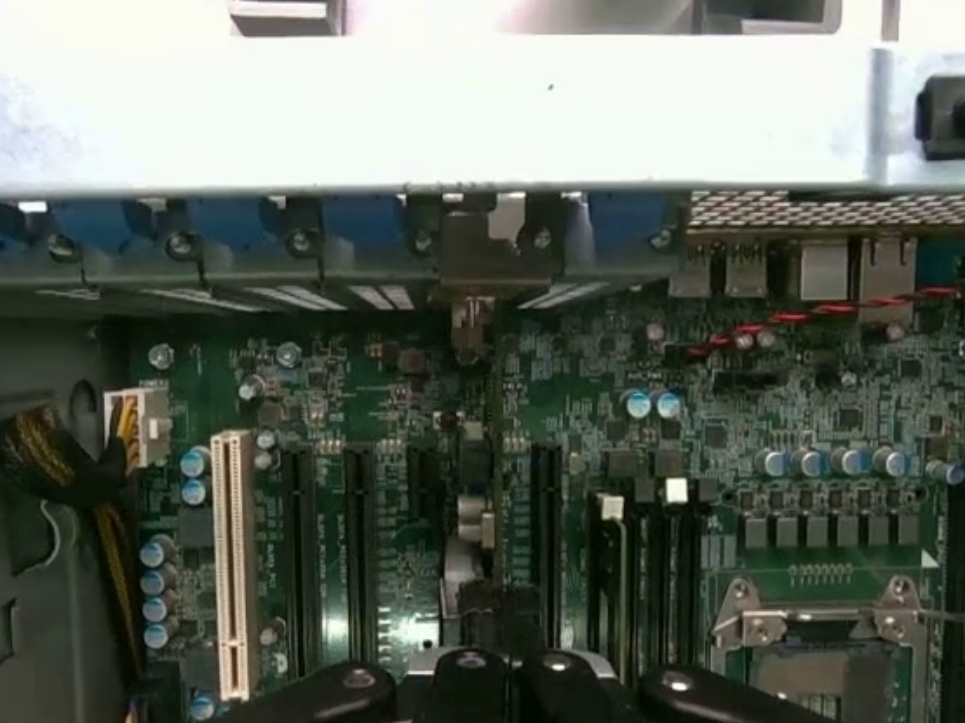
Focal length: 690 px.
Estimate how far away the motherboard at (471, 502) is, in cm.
23.3
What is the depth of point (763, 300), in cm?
22.3
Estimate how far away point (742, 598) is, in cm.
23.2
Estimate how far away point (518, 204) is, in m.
0.115
